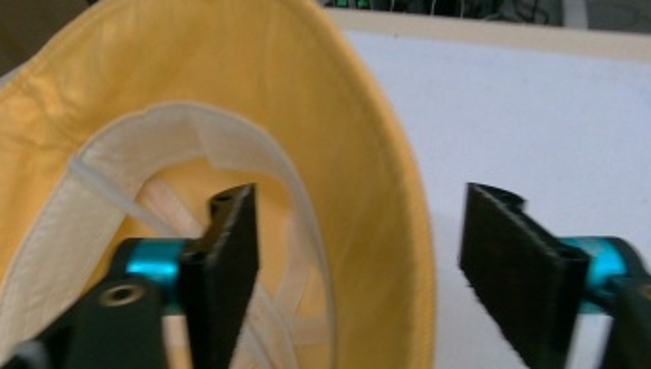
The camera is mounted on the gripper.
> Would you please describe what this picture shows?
A yellow fabric hat lies with its pale-lined inside facing up on a whitish surface, with the two black jaws of a gripper in the foreground, one on each side of the brim's edge.
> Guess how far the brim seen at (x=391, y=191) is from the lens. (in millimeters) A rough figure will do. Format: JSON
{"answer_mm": 69}
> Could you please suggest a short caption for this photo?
Yellow hat between gripper jaws
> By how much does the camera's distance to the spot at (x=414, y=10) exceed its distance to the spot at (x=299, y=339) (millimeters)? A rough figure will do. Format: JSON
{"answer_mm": 1327}
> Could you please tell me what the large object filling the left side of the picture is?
A yellow fabric hat
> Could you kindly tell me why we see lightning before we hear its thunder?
Light travels through air much faster than sound does.
